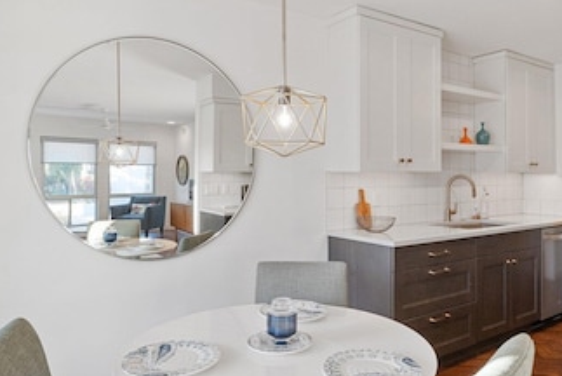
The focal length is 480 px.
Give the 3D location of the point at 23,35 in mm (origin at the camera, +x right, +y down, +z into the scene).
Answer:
(-1155, -693, 2339)

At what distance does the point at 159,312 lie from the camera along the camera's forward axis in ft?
8.71

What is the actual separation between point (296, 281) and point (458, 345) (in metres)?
1.55

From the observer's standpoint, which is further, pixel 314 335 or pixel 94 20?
pixel 94 20

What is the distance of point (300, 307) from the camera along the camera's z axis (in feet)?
6.37

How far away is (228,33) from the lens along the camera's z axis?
2866mm

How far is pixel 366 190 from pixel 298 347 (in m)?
2.10

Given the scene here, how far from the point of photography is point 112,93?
2.53m

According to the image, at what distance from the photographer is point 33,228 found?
2.37 m

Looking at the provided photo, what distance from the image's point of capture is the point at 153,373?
139 cm

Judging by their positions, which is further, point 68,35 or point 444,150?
point 444,150

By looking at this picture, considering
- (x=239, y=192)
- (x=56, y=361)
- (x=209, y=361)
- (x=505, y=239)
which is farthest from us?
(x=505, y=239)

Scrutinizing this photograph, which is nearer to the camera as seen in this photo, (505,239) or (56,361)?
(56,361)

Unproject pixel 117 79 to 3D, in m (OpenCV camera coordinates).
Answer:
(-0.81, -0.55, 2.54)

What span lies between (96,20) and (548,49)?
3433mm

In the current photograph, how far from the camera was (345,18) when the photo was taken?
3097 mm

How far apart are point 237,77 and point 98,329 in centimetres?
155

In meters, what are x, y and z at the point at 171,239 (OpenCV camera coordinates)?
(-0.58, 0.28, 2.70)

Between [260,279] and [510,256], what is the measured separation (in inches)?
85.4

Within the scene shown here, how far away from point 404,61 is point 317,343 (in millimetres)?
2258

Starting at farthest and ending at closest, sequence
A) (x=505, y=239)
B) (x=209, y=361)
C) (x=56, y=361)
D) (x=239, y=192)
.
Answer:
(x=505, y=239) → (x=239, y=192) → (x=56, y=361) → (x=209, y=361)

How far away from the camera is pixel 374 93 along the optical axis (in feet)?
10.2

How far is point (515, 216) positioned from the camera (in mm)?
4439
